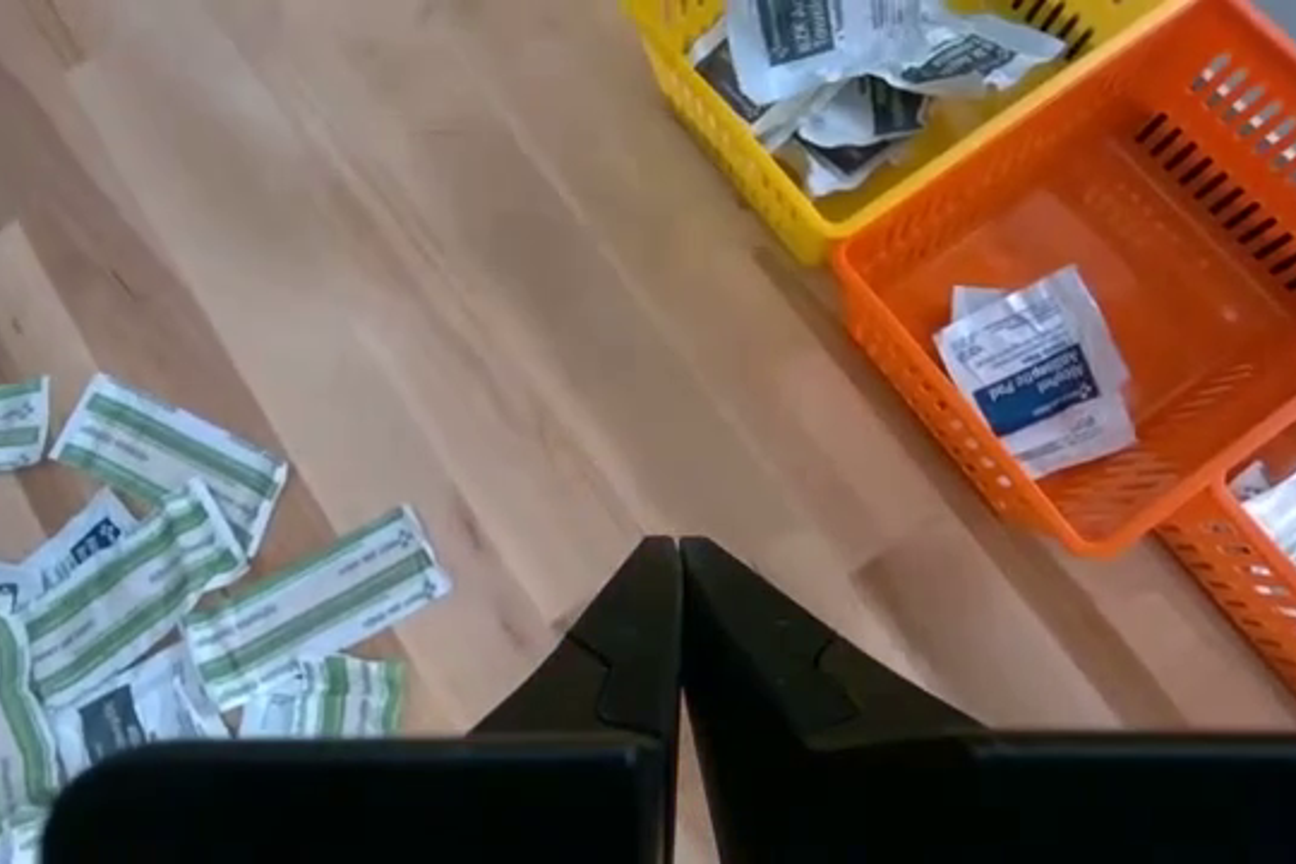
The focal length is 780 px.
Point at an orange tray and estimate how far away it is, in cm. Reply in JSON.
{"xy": [1170, 178], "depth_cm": 27.5}
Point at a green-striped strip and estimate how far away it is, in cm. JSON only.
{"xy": [104, 406], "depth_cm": 28.4}
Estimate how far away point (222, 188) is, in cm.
30.3
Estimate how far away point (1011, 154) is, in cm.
24.6
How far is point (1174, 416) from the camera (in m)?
0.255
